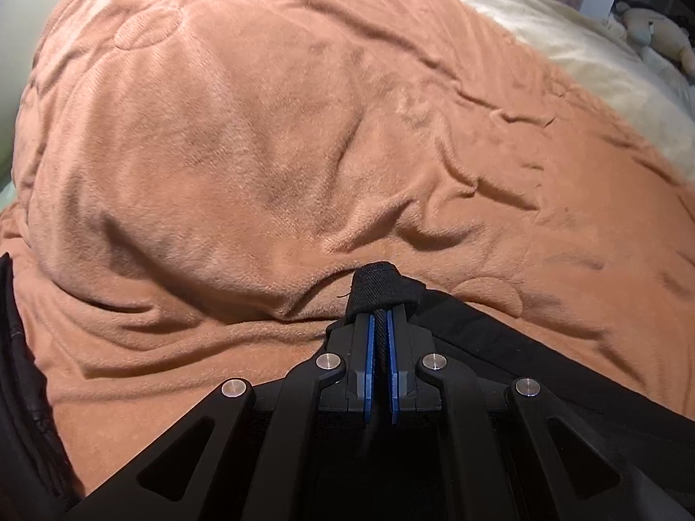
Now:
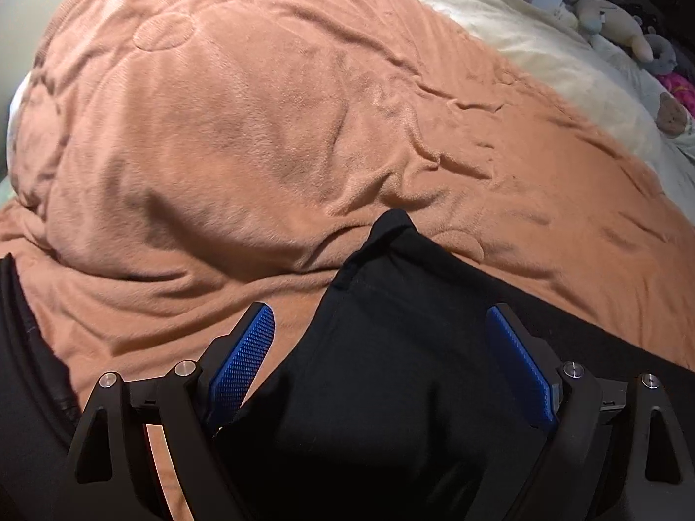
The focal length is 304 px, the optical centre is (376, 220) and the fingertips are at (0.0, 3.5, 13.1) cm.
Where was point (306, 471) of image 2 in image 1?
out of view
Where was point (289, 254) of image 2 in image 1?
[266, 301]
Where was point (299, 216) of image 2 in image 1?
[287, 252]
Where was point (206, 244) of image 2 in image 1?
[172, 279]
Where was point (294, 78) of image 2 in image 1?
[292, 78]
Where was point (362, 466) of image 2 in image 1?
out of view
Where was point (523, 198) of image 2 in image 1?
[575, 236]
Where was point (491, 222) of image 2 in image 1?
[536, 268]
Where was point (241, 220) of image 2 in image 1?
[205, 257]
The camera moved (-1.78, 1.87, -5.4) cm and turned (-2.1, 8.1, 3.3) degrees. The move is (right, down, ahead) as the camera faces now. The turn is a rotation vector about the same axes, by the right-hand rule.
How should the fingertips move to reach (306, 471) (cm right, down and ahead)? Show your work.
Same point in image 1: out of view, so can't triangulate
Depth by eye ~ 12.8 cm
Right of the camera ~ -4.1 cm
Down from the camera ~ 14.6 cm
Offset = (right, down, depth) - fingertips = (-4.1, 14.6, 12.8) - (0.0, 3.5, 13.1) = (-4.1, 11.1, -0.3) cm
Between the fingers? no
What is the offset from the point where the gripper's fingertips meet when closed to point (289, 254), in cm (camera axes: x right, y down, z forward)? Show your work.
Same point in image 1: (266, 301)
Lens distortion: small
Without the rotation = (266, 301) rotated by (2.1, -8.1, -3.3) degrees = (221, 302)
Disparity in x = 221 - 289 = -68 px
Pixels from centre = 221 - 376 = -155 px
Depth = (focal length * move right - pixels from centre * move ahead) / disparity = (304 * (-1.78) - (-155) * (-5.4)) / (-68) = (-541.12 - 837) / (-68) = -1378.12 / (-68) = 20.3 cm
Right of the camera ~ -6.0 cm
Down from the camera ~ 2.4 cm
Offset = (right, down, depth) - fingertips = (-6.0, 2.4, 20.3) - (0.0, 3.5, 13.1) = (-6.0, -1.1, 7.2) cm
Between the fingers? no
